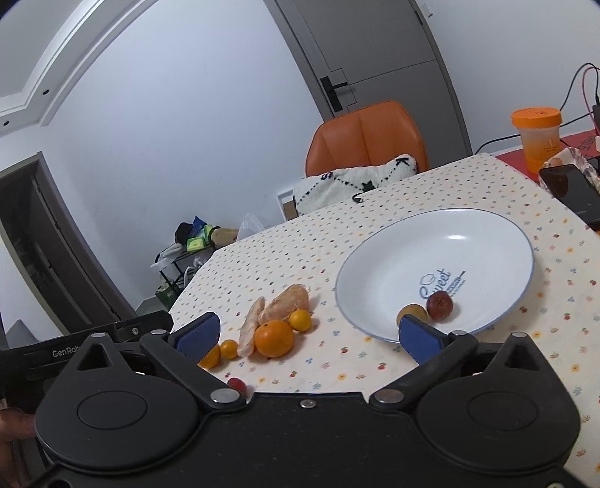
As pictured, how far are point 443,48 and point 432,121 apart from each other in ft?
1.609

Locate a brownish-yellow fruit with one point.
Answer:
[413,310]

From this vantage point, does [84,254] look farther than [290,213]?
Yes

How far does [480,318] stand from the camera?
0.199 meters

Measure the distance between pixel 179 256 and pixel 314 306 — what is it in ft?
6.245

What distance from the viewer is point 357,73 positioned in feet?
4.701

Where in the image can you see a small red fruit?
[236,384]

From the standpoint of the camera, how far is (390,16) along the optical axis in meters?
1.212

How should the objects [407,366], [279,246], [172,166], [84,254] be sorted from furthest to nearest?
[84,254] > [172,166] > [279,246] > [407,366]

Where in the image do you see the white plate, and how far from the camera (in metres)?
[394, 259], 0.323 metres

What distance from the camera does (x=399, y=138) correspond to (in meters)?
0.854

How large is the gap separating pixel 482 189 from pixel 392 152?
566 millimetres

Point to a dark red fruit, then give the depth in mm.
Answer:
(440,305), 221 mm

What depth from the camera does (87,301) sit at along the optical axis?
232.0 centimetres

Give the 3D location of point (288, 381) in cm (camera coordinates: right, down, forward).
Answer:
(-1.9, 12.9, 24.9)

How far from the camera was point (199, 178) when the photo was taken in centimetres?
186.4

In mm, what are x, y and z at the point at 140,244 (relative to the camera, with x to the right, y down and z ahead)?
(-1508, -33, 2194)

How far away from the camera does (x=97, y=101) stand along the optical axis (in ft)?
5.176

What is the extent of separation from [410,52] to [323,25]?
551 mm

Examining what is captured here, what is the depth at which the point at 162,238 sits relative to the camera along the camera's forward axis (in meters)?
2.139

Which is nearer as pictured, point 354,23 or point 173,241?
point 354,23
